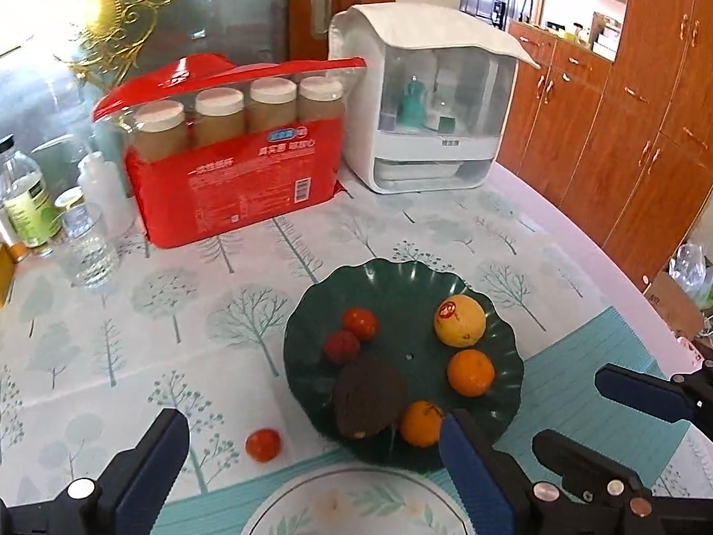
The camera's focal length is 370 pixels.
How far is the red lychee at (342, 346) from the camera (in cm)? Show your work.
Actual size ≈ 3.4 cm
Edge pixels: (326, 356), (357, 338)
Apparent size = √((357 - 326)² + (356 - 338)²) = 36 px
Distance = focal length × actual size / apparent size = 370 × 3.4 / 36 = 34.9 cm
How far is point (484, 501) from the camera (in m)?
0.077
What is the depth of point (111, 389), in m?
0.332
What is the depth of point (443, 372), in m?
0.346
